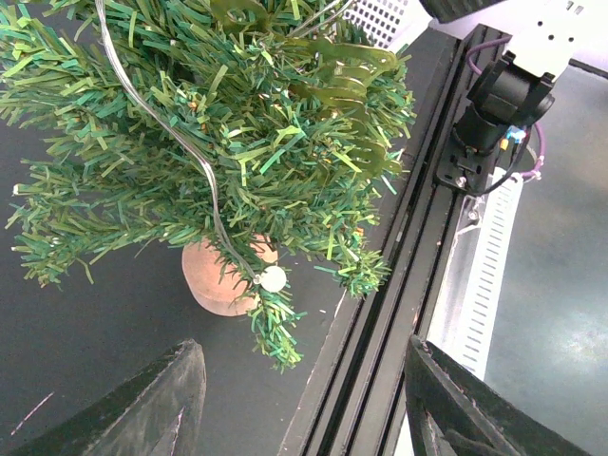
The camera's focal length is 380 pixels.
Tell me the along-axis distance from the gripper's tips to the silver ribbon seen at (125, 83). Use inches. 2.7 in
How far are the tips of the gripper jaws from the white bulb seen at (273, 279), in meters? 0.126 m
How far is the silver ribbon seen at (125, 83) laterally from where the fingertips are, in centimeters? 6.6 cm to the left
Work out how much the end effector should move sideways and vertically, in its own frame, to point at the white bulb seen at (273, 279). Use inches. 0.8 in to the left; 2.0 in down
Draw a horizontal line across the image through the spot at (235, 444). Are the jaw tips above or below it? above
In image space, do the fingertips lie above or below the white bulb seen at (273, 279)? below
